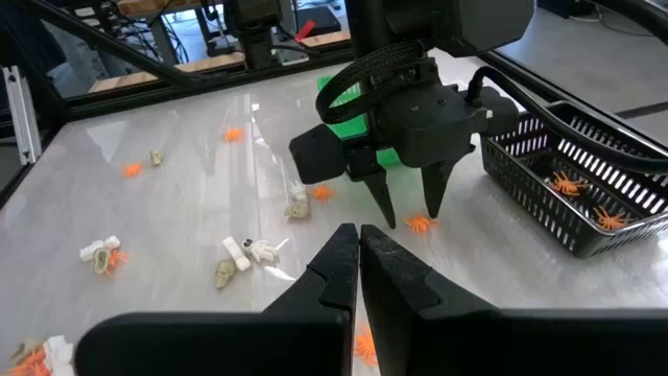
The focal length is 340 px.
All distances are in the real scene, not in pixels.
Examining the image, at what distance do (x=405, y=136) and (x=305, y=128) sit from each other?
0.273 m

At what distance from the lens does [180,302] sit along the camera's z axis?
289 millimetres

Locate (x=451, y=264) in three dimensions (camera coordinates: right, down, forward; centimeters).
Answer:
(10.1, 6.6, 28.5)

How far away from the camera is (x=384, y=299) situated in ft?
0.252

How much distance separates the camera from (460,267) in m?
0.282

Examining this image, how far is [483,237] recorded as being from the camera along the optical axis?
301mm

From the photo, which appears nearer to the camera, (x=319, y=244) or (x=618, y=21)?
(x=319, y=244)

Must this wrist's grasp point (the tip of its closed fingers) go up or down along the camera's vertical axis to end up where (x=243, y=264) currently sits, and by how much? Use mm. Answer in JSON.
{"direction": "down", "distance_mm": 51}

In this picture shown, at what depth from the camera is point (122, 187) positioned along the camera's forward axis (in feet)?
1.387

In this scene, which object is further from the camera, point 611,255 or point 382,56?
point 611,255

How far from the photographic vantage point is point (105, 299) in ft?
0.981

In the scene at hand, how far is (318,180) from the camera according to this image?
265 mm

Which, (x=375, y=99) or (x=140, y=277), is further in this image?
(x=140, y=277)

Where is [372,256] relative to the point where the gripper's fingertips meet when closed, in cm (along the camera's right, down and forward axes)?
(0.0, -0.1, -2.4)

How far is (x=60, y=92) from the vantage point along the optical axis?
22.75 inches

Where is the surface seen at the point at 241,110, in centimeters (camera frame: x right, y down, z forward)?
(-14.4, -12.2, 54.2)

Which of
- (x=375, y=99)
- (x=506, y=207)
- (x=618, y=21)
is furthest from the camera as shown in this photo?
(x=618, y=21)

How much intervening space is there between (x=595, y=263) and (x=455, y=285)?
27.7 cm

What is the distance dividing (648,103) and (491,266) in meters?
2.195

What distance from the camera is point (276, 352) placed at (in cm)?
3.5

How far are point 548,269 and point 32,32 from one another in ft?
2.470

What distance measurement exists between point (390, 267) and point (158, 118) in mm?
580

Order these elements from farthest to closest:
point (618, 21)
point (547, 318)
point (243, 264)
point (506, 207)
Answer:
point (618, 21), point (506, 207), point (243, 264), point (547, 318)

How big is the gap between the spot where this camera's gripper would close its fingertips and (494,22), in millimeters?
149

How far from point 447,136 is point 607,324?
7.60 inches

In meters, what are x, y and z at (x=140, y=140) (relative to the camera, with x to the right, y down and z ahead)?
(-0.288, -0.069, 0.507)

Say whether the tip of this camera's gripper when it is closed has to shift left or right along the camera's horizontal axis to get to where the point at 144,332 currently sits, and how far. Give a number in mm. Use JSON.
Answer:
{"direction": "left", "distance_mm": 29}
